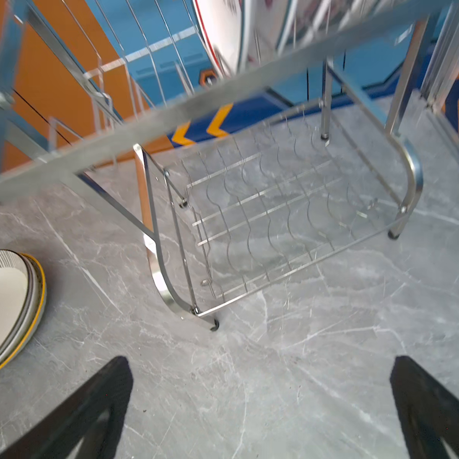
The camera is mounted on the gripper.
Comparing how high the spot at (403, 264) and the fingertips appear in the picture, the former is higher.
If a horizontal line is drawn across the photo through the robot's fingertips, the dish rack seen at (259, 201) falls above it.
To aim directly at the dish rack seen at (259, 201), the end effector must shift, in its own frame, down.
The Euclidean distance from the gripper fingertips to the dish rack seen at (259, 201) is 398 mm.
